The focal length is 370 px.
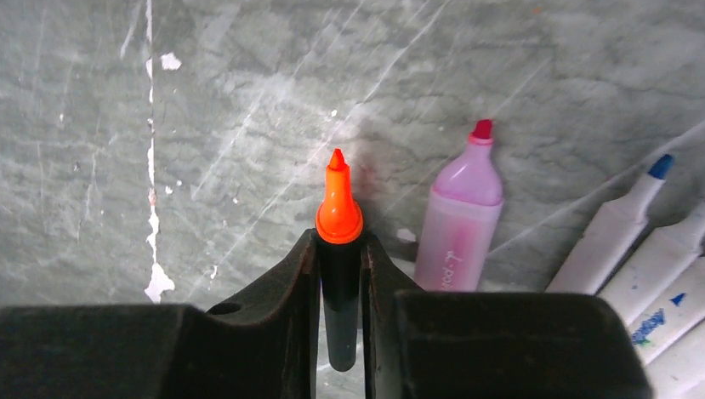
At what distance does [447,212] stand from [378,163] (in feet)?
0.101

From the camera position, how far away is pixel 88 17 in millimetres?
141

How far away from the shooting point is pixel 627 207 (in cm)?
11.1

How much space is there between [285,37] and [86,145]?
0.119m

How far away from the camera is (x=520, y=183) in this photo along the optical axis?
12.2 centimetres

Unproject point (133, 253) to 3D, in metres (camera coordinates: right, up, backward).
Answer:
(-0.120, -0.029, -0.204)

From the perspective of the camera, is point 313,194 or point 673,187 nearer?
point 673,187

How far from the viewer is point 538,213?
125mm

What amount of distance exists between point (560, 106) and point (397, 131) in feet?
0.164

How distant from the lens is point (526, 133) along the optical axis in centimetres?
11.4

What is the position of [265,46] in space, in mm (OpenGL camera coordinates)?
(-30, 52, -126)

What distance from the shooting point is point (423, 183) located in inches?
5.21

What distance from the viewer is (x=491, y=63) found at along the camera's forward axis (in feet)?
0.353

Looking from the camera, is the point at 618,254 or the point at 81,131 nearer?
the point at 618,254

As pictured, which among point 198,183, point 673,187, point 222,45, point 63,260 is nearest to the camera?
point 673,187

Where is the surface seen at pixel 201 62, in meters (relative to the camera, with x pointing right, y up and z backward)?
(-0.056, 0.051, -0.136)

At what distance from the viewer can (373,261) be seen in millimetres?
108

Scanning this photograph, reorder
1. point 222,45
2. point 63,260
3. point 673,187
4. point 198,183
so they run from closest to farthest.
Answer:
point 673,187 → point 222,45 → point 198,183 → point 63,260

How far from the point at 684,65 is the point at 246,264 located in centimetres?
17.7

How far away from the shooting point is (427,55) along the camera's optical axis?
112mm

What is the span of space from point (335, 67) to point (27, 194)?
0.654 feet

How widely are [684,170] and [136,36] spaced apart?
7.48 inches

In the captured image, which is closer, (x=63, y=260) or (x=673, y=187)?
(x=673, y=187)
